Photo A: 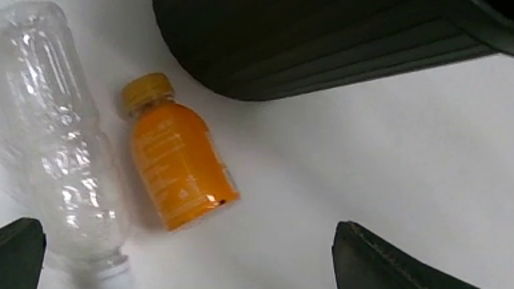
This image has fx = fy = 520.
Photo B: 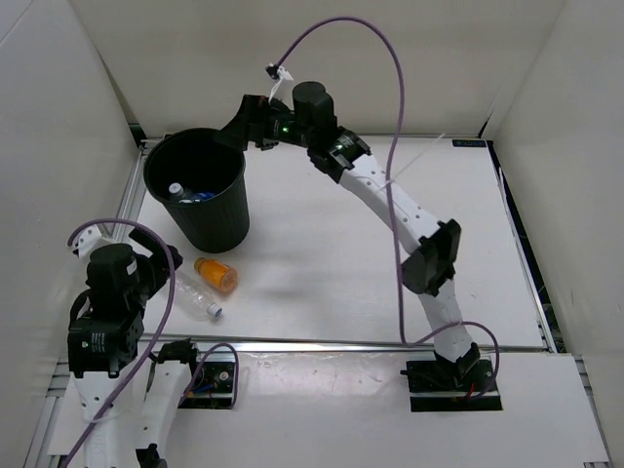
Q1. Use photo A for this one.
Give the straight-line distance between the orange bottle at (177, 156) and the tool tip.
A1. ~23.0 cm

